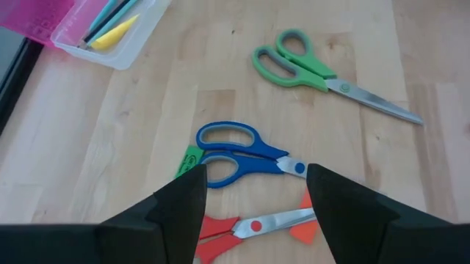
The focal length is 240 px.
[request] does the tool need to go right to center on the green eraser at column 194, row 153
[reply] no
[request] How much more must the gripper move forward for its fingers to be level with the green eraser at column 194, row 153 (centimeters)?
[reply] About 14.5cm.
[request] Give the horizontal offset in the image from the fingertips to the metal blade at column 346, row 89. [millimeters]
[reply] Something like 108mm right.
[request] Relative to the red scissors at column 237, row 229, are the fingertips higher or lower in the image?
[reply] In the image, the fingertips appear higher than the red scissors at column 237, row 229.
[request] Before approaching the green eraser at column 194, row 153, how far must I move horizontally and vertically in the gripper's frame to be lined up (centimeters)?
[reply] It's 5.7cm left and 5.5cm down.
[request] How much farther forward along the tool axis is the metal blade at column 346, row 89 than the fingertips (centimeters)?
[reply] 16.1cm along the approach axis.
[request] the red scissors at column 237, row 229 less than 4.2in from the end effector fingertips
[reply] no
